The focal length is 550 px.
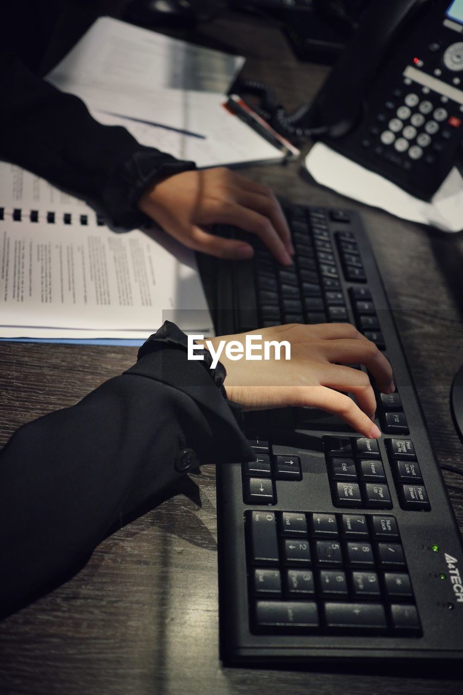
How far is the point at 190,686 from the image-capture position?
36 centimetres

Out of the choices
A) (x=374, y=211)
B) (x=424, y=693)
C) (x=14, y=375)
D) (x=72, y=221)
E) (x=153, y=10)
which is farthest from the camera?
(x=153, y=10)

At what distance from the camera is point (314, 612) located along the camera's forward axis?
1.26 feet

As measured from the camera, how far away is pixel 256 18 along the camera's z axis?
119 centimetres

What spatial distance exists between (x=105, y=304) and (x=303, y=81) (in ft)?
2.33

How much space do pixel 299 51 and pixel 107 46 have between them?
0.38m

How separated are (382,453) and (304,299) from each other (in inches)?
8.0

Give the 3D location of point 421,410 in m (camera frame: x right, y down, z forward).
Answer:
(0.18, 0.06, 0.54)

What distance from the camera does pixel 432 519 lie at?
46 centimetres

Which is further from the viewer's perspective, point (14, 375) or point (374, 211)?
point (374, 211)

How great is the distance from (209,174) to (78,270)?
24cm

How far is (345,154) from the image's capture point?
0.89 m

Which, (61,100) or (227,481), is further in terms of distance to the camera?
(61,100)

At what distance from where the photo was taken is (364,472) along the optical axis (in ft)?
1.54

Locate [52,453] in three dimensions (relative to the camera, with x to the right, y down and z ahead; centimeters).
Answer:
(-14, 8, 43)

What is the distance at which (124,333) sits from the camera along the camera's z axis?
0.56m

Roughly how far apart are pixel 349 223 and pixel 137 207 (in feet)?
0.91

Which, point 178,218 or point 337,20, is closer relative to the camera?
point 178,218

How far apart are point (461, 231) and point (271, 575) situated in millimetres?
617

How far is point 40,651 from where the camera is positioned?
36 cm

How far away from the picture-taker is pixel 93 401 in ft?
1.52

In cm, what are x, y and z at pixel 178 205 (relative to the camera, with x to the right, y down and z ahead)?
(-7, -18, 69)

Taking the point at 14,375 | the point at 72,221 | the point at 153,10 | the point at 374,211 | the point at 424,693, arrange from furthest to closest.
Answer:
1. the point at 153,10
2. the point at 374,211
3. the point at 72,221
4. the point at 14,375
5. the point at 424,693
